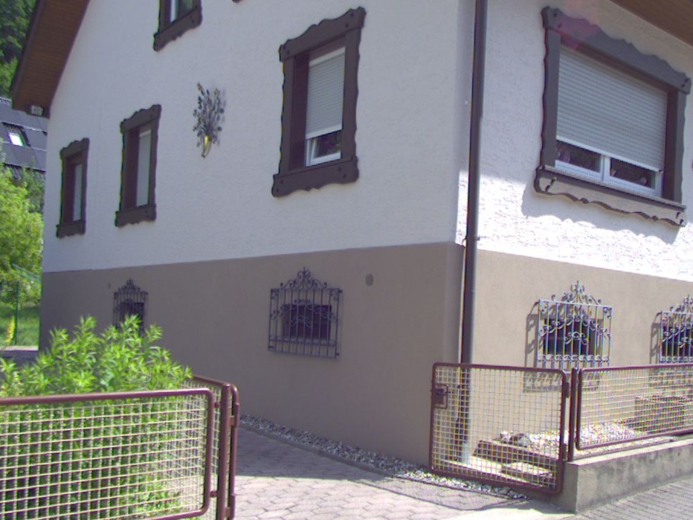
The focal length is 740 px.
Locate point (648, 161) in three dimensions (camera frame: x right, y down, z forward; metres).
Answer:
(3.39, -1.05, 8.47)

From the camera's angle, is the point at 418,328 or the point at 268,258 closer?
the point at 418,328

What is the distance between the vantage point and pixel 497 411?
6.54 m

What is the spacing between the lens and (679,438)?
6395 mm

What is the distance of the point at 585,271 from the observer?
293 inches

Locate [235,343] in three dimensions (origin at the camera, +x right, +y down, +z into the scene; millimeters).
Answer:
(-1341, 970, 8841)

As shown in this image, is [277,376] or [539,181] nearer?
[539,181]

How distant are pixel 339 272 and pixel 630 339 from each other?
3.23 meters

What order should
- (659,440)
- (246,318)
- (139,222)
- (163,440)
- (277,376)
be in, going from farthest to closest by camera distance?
1. (139,222)
2. (246,318)
3. (277,376)
4. (163,440)
5. (659,440)

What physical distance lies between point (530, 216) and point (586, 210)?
0.89 meters

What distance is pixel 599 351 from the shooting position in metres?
7.60

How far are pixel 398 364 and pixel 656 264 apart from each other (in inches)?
141

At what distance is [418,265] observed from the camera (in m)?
6.53

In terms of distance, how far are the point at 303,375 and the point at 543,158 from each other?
125 inches

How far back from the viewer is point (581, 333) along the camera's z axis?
7283 mm

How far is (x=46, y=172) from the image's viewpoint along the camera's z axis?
49.8 feet

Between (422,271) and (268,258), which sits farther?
(268,258)

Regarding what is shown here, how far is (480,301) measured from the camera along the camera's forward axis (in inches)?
255

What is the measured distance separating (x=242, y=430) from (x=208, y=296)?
7.71 ft

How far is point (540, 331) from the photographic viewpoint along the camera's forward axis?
6.94 meters

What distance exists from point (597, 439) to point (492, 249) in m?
1.86

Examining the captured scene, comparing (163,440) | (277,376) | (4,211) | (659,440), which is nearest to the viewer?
(659,440)

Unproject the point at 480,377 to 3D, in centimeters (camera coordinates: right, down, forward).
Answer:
(111, 94, 608)
